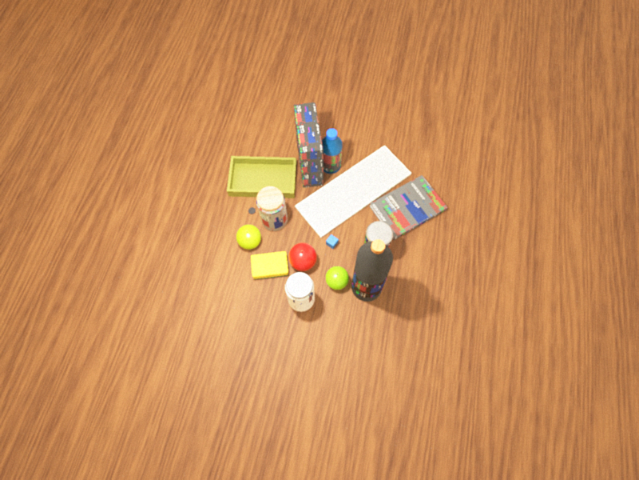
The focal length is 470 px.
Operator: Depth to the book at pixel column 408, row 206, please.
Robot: Depth: 144 centimeters.
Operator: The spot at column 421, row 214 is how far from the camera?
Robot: 142 centimeters from the camera.
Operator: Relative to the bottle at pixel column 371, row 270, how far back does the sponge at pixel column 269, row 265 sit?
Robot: Roughly 24 centimeters.
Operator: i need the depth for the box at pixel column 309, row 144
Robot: Around 131 centimeters.
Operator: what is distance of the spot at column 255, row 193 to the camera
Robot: About 145 centimeters from the camera.
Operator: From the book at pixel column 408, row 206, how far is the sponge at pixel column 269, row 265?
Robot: About 45 centimeters apart.
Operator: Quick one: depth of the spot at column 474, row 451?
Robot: About 119 centimeters.
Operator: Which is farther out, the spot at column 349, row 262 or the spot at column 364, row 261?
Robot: Farther: the spot at column 349, row 262
